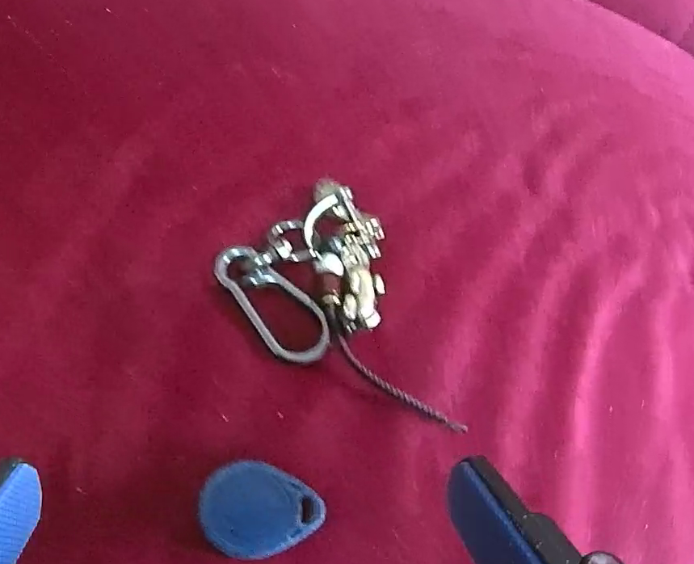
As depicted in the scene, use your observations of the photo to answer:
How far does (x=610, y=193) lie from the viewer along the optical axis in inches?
8.49

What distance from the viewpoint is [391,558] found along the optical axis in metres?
0.123

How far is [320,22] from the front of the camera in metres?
0.236

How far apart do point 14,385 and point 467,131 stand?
7.99 inches

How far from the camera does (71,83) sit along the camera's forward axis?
7.35 inches

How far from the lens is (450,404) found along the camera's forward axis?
0.149 metres

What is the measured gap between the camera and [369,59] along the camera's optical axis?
22.5 centimetres

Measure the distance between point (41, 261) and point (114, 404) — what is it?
0.059 meters

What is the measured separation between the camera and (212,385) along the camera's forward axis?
0.450ft

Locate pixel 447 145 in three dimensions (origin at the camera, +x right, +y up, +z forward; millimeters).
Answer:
(44, 58, 204)

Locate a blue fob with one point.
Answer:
[257,521]

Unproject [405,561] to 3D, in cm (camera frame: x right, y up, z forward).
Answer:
(2.0, -7.7, 12.3)

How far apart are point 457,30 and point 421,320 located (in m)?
0.189

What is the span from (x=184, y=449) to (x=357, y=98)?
15.9cm

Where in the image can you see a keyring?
(360, 290)

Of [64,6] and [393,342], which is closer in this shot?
[393,342]

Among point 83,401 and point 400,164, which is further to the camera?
point 400,164

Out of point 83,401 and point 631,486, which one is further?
point 631,486

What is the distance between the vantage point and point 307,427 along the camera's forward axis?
13.7 centimetres
